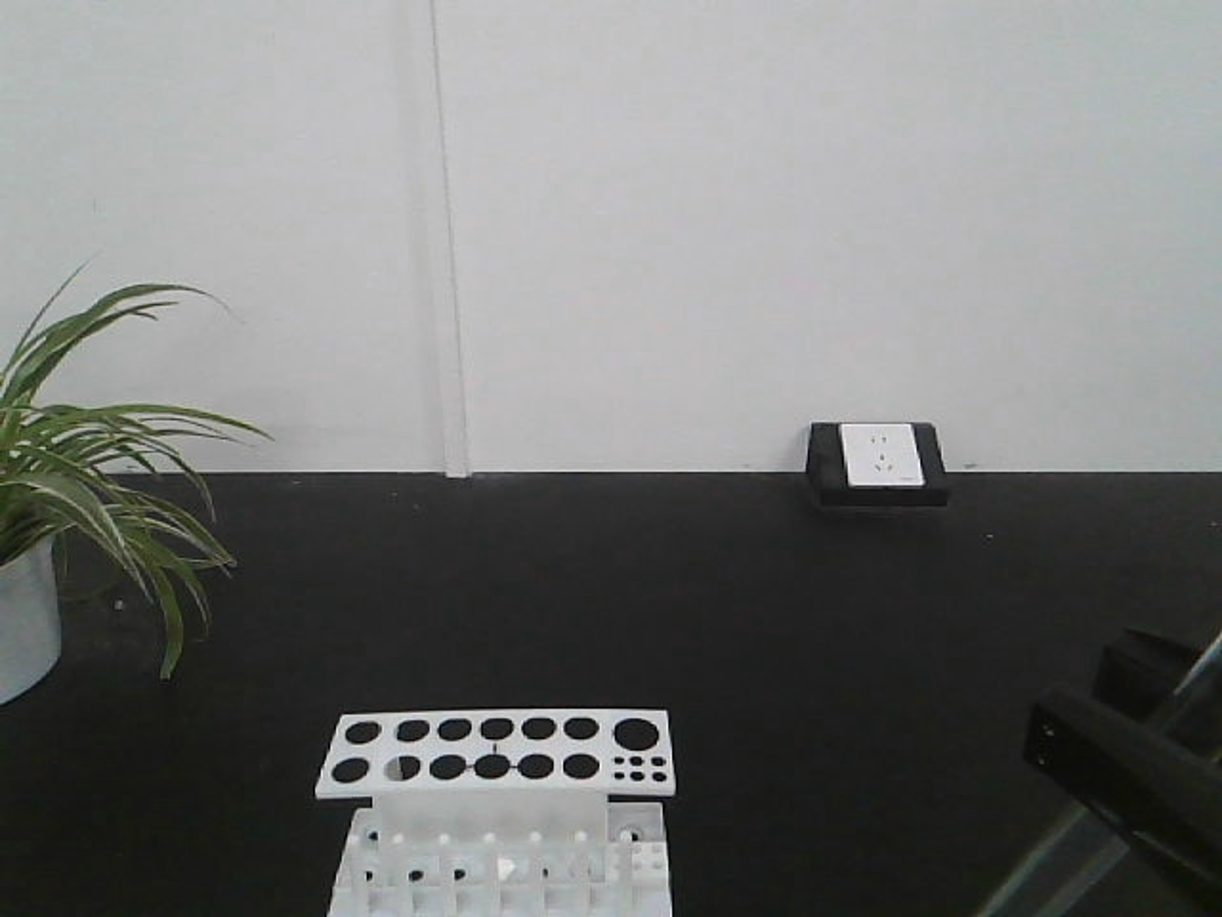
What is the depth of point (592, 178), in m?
1.010
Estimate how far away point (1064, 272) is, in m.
1.055
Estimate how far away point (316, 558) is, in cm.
101.1
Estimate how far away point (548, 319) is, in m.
1.078
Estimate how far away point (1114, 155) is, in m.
0.998
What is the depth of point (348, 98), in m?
0.983
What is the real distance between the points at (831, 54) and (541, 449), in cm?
53.6
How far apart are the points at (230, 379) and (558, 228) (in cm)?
42.9
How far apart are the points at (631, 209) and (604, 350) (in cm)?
16.4
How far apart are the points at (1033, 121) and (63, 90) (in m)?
1.002
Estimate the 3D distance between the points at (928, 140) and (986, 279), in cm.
17.0
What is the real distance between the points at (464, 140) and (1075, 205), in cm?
65.9
